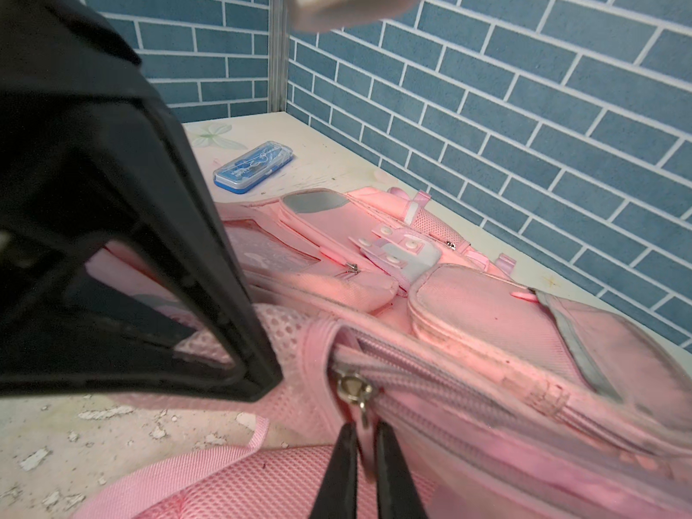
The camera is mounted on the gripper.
Question: distance pixel (517,20) and pixel (197,52)
[cm] Leave out the unit.
Answer: 55.1

Question: Checking: how far is pixel (159,493) from my camera right now? [cm] Leave out the unit.
Answer: 17.3

Question: Which is farther from the spot the photo was taken from, pixel (659,171) or pixel (386,475)?
Answer: pixel (659,171)

Question: Estimate the distance from the camera to pixel (152,385). [cm] Leave out the unit.
Answer: 8.0

Question: Tell me the distance from the camera to pixel (517,20). [cm] Leave out the unit.
Answer: 40.8

Question: What distance is there between pixel (386,475) and pixel (159,493)? [cm] Leave out the unit.
Answer: 17.7

